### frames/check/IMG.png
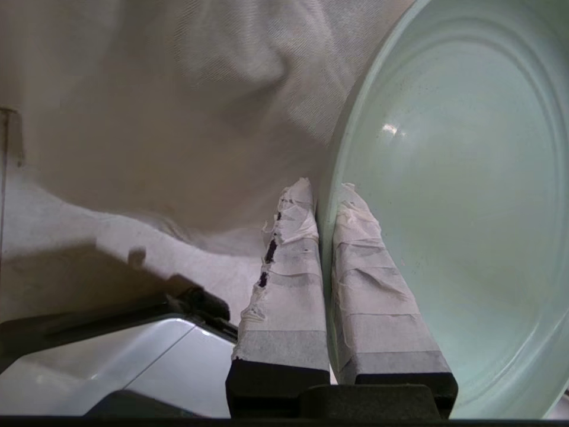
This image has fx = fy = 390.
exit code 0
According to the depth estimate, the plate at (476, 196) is eighteen centimetres from the camera.
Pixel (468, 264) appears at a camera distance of nineteen centimetres.
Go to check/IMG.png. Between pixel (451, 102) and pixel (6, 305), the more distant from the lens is pixel (6, 305).
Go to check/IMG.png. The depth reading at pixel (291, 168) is twenty-three centimetres.
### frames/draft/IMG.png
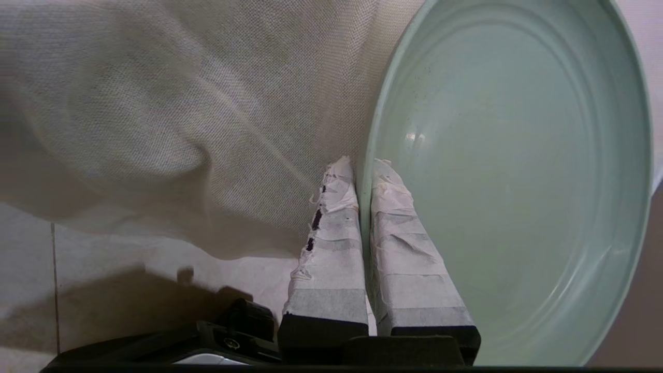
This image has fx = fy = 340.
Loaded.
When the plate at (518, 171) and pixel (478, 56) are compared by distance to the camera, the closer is pixel (478, 56).
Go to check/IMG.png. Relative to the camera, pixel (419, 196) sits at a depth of seventeen centimetres.
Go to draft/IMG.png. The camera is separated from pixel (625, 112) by eighteen centimetres.
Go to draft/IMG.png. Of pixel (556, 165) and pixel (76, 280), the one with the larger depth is pixel (76, 280).
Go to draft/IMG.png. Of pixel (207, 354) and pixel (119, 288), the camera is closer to pixel (207, 354).
